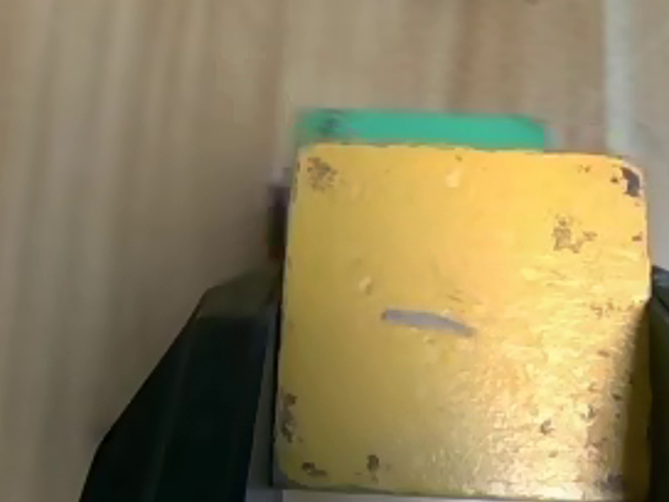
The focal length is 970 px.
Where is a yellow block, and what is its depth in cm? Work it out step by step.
Position in the image: (466, 289)
Edge pixels: (283, 314), (644, 331)
Size in the image = sqrt((644 - 283)^2 + (331 - 314)^2) = 361 px
True size ≈ 4.0 cm
Depth = focal length * true size / size in the image = 970 * 4.0 / 361 = 10.7 cm
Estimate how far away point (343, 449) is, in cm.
10.4
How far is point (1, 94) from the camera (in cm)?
23.1
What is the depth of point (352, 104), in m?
0.234
